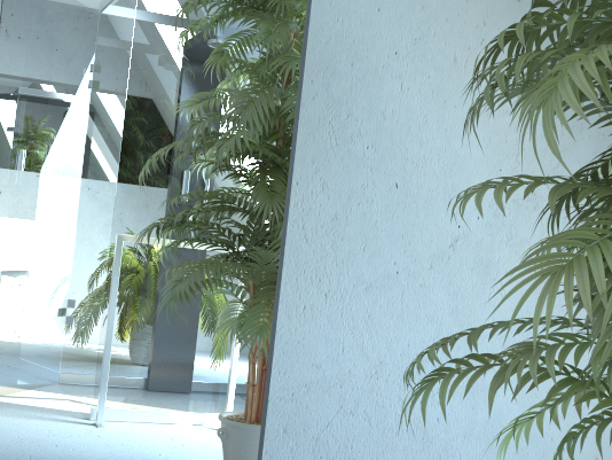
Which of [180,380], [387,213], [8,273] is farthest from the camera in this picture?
[387,213]

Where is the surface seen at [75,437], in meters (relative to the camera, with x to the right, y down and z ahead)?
(-0.54, 0.49, 2.37)

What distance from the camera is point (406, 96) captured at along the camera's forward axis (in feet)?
8.69

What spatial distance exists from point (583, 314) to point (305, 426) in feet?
2.86

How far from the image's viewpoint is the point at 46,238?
7.64ft

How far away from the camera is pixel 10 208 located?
90.4 inches

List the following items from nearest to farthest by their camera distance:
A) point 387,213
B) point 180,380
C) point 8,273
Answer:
point 8,273
point 180,380
point 387,213

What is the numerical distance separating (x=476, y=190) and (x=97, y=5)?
3.78ft

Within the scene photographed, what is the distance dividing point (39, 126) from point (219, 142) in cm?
43

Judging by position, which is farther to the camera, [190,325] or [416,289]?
[416,289]

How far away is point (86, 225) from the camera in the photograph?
7.75 ft

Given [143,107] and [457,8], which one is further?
[457,8]

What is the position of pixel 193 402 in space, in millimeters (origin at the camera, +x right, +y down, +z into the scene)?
(-276, 420, 2469)

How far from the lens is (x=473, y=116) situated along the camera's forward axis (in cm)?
182

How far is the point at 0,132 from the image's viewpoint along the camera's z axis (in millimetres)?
2284

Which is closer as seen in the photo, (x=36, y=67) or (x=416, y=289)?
(x=36, y=67)

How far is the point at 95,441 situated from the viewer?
238 cm

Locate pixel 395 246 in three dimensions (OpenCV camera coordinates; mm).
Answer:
(232, 42, 2646)

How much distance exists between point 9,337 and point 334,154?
35.8 inches

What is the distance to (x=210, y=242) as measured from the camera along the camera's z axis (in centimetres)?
247

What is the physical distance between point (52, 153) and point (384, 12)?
921 millimetres

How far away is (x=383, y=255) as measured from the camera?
2.63m

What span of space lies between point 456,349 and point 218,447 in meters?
0.69
